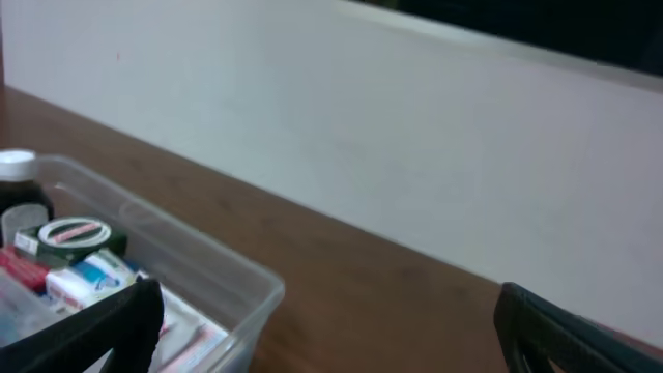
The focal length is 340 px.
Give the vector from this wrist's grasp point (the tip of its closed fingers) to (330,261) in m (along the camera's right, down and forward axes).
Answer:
(0.004, 0.080, 0.412)

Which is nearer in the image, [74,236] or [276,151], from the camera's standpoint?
[74,236]

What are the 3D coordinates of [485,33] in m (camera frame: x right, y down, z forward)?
(0.232, -0.224, 0.494)

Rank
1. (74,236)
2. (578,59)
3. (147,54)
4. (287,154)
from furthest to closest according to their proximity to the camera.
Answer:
1. (147,54)
2. (287,154)
3. (578,59)
4. (74,236)

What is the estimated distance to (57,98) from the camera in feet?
2.590

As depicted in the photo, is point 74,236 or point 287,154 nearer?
point 74,236

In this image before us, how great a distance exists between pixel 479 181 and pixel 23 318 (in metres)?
0.568

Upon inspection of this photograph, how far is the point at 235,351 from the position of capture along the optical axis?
0.254 metres

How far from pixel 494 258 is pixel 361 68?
0.392 meters

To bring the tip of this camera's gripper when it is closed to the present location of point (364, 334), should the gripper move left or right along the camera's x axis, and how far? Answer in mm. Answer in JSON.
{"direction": "right", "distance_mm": 41}

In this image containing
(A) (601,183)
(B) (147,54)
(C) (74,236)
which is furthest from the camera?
(B) (147,54)

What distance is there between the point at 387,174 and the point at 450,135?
12.1 cm

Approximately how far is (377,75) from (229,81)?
281mm

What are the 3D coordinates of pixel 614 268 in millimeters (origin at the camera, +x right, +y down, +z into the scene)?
(446, 131, 519)

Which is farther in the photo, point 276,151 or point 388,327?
point 276,151

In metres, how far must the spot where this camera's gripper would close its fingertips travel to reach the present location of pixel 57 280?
0.289

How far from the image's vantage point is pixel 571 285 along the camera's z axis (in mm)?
544

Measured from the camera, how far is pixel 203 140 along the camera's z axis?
686mm

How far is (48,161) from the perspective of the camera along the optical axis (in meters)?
0.349

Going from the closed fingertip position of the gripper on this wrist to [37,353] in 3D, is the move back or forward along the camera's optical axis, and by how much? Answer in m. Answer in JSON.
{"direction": "back", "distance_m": 0.037}

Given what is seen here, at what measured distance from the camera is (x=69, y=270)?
283 mm

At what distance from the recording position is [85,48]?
2.374ft

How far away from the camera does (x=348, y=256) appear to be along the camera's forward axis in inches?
20.94

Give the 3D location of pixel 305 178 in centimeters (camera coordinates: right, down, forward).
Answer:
(-4.4, -1.2, 63.7)

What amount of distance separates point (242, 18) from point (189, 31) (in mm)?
119

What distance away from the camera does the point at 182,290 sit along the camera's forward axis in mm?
343

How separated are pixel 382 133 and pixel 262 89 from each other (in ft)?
0.769
